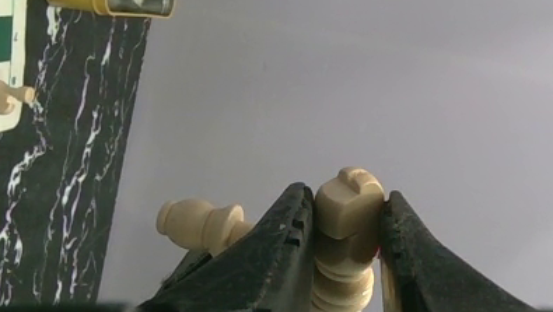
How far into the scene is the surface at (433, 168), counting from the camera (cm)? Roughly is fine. Approx. 80cm
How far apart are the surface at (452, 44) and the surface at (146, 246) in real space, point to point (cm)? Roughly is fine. Approx. 49cm
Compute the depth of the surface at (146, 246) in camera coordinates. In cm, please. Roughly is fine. Approx. 84cm
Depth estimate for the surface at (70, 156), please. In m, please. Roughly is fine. Approx. 0.67m
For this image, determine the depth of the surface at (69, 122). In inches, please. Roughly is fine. Approx. 26in
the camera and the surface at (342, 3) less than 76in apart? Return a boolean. True
